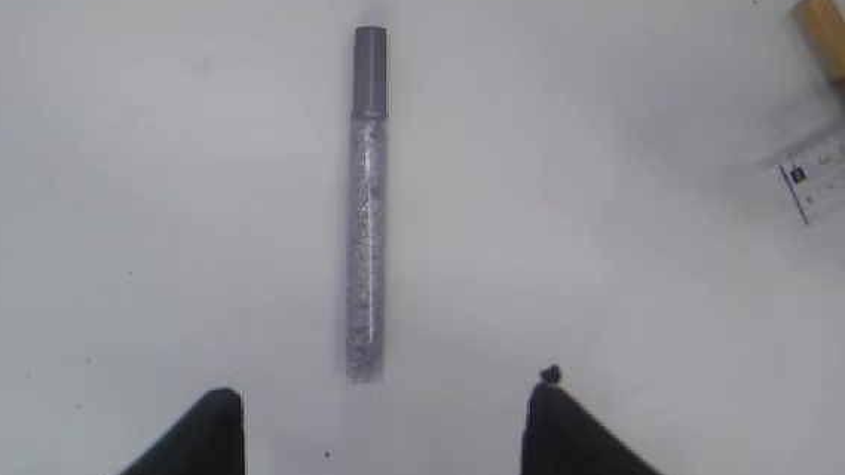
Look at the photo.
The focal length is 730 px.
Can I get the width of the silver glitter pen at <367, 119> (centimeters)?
1.4
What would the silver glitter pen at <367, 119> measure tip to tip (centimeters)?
12.8
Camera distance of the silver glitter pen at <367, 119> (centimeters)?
26.2
